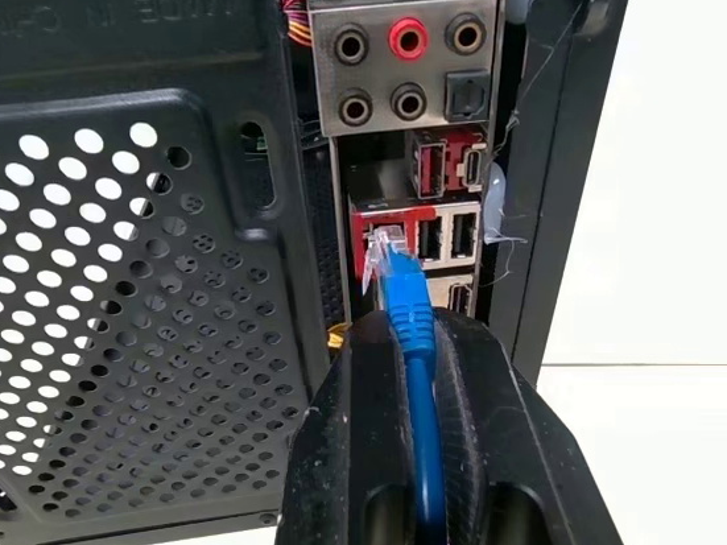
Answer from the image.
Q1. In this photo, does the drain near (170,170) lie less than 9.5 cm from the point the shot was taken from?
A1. I don't see a drain.

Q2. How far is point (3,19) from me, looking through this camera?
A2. About 8.9 cm.

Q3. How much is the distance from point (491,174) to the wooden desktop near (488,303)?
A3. I can't find the wooden desktop in this picture.

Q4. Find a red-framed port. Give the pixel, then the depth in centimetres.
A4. (379,227), 12.9 cm

